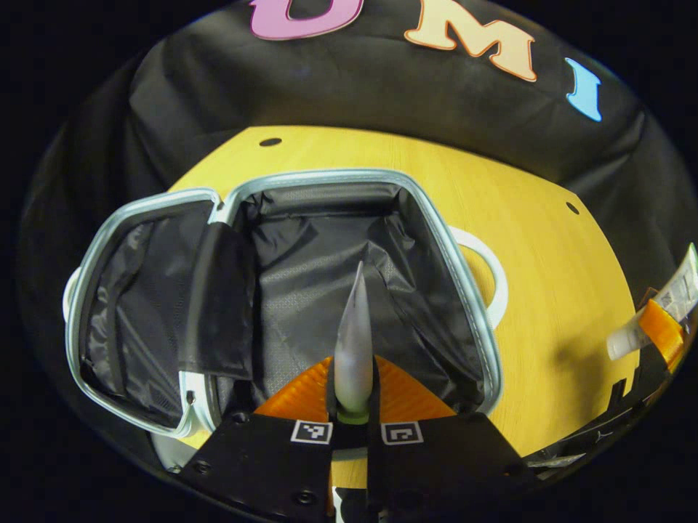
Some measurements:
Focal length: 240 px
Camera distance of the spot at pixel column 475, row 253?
30.1 centimetres

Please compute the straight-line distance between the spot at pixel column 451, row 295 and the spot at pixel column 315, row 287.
13.9 centimetres

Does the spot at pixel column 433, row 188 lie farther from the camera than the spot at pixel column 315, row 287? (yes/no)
yes

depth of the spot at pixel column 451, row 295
19.2 centimetres

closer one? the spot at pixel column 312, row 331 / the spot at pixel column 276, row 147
the spot at pixel column 312, row 331

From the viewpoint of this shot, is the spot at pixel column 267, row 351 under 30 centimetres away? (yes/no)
yes

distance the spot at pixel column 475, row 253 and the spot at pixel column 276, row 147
48.3 centimetres

